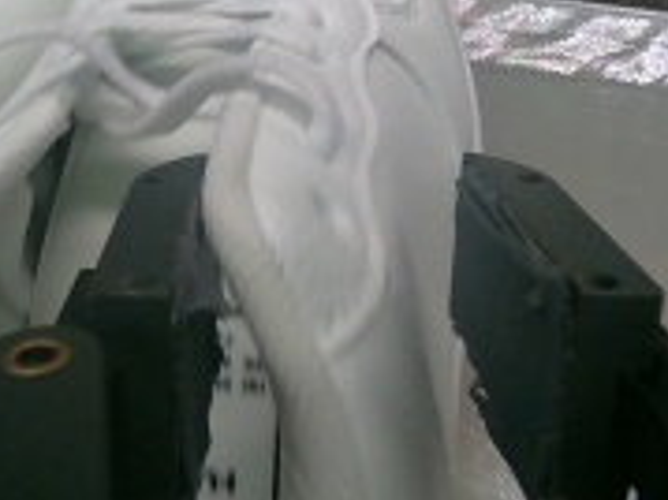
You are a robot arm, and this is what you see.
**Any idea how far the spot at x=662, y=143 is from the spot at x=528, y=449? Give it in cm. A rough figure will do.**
About 15 centimetres

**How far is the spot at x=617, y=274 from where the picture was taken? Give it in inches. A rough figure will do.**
About 3 inches

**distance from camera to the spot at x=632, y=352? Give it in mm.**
About 77 millimetres

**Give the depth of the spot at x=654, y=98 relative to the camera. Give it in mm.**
About 222 millimetres

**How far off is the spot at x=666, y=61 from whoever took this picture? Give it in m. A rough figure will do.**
About 0.23 metres

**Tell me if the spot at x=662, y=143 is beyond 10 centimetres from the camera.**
Yes

